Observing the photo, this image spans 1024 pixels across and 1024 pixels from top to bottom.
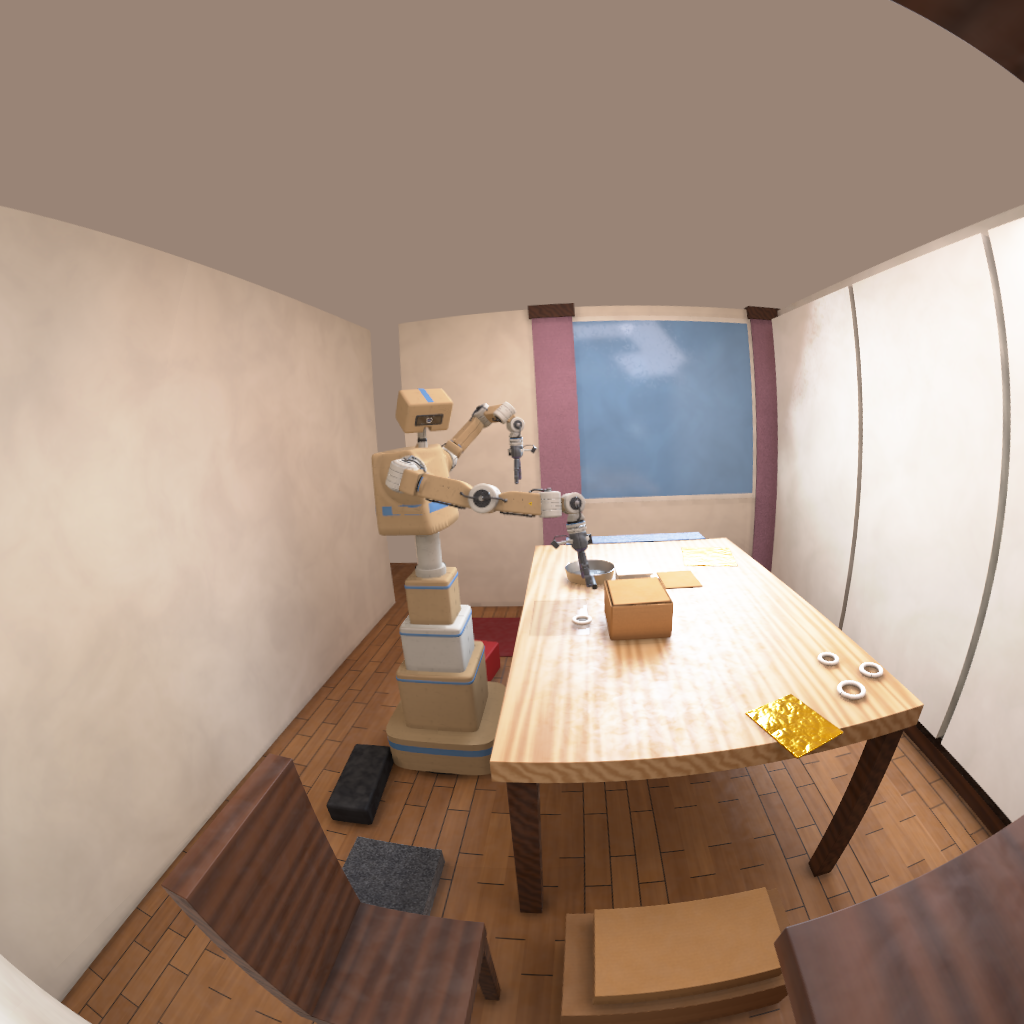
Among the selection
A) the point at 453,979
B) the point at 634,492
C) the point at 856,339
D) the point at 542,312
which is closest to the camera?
the point at 453,979

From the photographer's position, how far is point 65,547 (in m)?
0.903

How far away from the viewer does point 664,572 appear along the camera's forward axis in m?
1.915

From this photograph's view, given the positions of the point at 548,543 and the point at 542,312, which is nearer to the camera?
the point at 542,312

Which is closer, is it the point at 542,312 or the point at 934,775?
the point at 934,775

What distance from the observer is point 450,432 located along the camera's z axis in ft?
11.063

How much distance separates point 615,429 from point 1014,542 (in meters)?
2.660

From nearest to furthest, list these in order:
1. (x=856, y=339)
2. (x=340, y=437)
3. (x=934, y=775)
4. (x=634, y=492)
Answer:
(x=934, y=775) < (x=856, y=339) < (x=340, y=437) < (x=634, y=492)

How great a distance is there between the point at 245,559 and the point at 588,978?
2.077 m

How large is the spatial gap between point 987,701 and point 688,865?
1.283 meters

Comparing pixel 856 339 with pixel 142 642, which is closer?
pixel 142 642

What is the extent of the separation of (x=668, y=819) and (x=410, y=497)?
1.552m

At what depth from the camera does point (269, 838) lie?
0.498 m

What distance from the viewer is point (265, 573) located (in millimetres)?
2020

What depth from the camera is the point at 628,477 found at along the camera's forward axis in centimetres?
329.0

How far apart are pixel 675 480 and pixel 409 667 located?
239.3 cm

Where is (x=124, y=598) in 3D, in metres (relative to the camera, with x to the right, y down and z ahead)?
(-1.333, 0.298, 1.137)

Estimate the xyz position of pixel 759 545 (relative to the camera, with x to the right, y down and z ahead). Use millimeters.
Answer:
(1990, 269, 3264)

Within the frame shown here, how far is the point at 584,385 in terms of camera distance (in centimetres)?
319.0

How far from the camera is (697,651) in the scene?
1234 mm

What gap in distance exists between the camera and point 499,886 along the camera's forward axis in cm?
115.1

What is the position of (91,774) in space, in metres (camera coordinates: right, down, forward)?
(-1.350, 0.843, 0.821)

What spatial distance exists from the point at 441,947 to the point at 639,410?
10.604 feet
